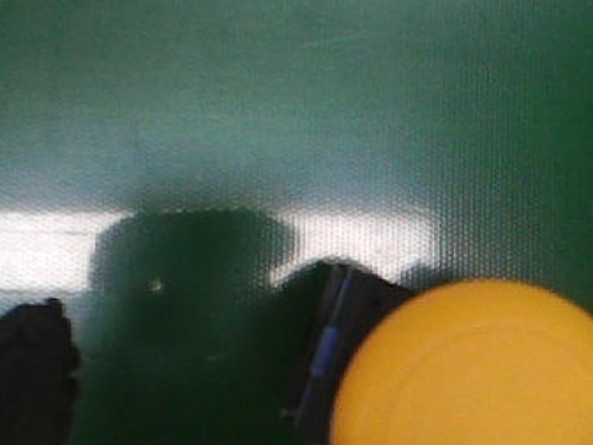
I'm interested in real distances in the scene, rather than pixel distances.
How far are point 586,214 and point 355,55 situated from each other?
58mm

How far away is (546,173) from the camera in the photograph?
178 millimetres

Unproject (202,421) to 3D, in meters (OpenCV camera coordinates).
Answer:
(-0.018, 0.038, 0.171)

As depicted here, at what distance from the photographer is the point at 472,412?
102 millimetres

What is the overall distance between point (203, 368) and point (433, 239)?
52 millimetres

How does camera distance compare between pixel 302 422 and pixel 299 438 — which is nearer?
pixel 302 422

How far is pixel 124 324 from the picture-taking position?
0.171 m

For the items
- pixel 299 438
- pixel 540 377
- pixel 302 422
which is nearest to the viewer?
pixel 540 377

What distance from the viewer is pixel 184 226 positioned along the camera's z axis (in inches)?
6.77

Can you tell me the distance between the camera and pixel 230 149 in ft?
0.567

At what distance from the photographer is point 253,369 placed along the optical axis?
17.2cm

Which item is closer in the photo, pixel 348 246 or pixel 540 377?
pixel 540 377

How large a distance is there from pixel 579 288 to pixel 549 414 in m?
0.082

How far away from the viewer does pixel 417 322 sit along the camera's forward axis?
0.108 meters

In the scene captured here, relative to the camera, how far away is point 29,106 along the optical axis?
0.170m

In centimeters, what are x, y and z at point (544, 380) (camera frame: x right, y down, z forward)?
(2.9, 1.9, 10.3)

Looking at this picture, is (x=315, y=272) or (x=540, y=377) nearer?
(x=540, y=377)

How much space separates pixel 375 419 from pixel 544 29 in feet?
0.350

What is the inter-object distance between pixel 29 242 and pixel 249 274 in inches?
1.68

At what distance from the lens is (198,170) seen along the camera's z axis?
0.172 metres

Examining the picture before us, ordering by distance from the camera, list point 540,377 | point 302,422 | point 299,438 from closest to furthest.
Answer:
1. point 540,377
2. point 302,422
3. point 299,438

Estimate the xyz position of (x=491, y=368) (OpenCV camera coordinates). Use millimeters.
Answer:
(23, 17, 103)

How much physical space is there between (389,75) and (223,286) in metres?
0.054
